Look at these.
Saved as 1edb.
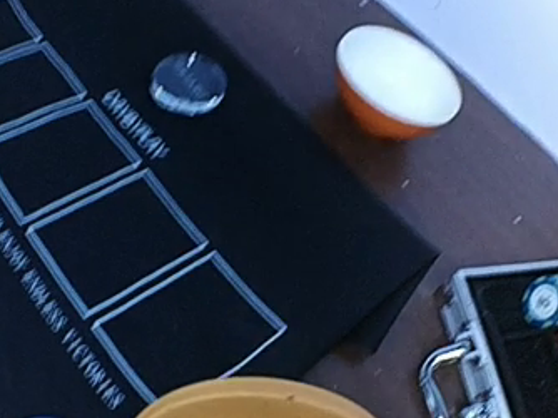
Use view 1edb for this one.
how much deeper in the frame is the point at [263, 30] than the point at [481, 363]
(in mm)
By about 172mm.
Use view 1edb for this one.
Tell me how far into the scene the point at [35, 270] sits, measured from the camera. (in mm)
Estimated at 320mm.
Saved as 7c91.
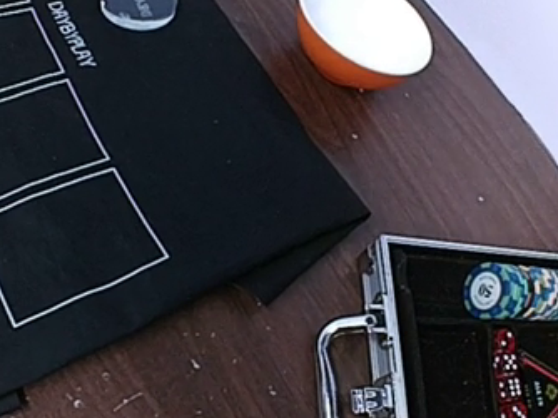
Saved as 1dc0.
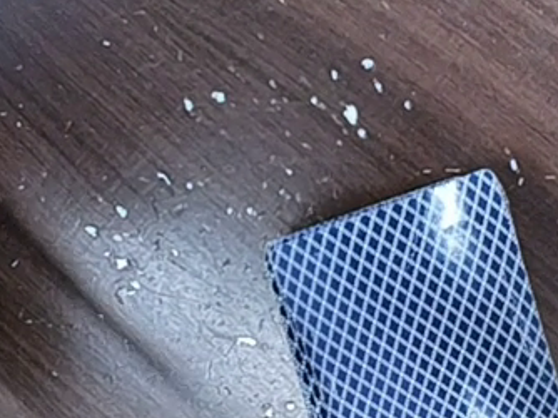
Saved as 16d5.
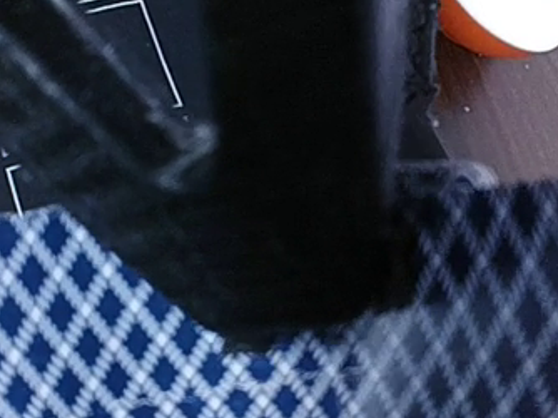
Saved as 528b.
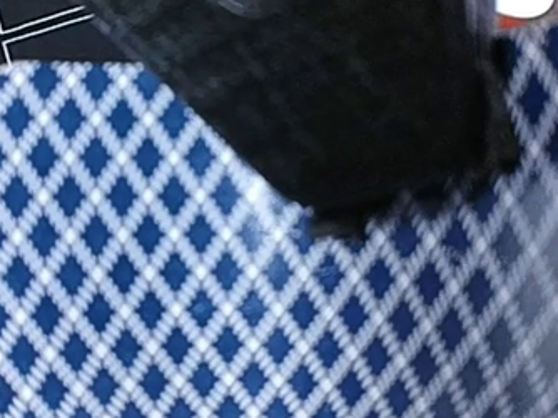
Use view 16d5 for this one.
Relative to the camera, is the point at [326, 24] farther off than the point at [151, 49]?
no
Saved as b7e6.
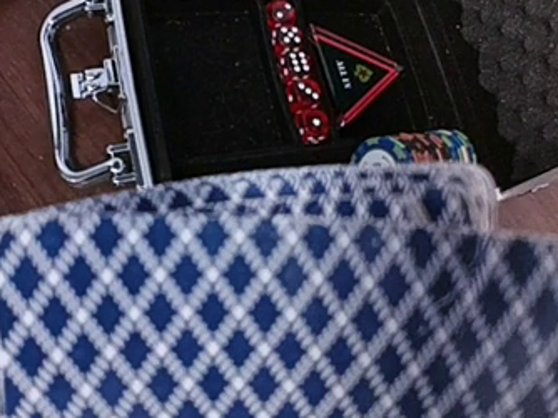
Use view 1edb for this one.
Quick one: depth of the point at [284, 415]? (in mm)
Roughly 77mm.
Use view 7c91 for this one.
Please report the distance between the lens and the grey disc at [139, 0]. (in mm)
It's 409mm away.
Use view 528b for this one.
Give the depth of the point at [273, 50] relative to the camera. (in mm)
The camera is 36mm from the point at [273, 50].
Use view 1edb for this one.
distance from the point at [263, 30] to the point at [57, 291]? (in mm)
~329mm
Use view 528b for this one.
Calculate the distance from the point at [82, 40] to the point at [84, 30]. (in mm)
I'd say 7mm.
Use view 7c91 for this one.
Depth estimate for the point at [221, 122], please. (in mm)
I'd estimate 381mm.
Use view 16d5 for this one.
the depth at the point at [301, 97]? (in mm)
About 34mm from the camera.
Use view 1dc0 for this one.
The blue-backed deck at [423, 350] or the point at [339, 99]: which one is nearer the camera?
Should be the blue-backed deck at [423, 350].
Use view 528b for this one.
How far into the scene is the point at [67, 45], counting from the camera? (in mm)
The point at [67, 45] sits about 304mm away.
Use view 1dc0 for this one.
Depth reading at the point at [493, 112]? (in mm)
153mm, roughly.
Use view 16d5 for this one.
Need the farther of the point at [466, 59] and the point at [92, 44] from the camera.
My answer is the point at [466, 59].
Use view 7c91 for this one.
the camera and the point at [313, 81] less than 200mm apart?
no
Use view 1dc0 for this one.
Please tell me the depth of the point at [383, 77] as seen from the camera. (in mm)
It's roughly 158mm from the lens.
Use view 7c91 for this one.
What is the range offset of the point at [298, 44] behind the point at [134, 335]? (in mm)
Depth difference is 162mm.
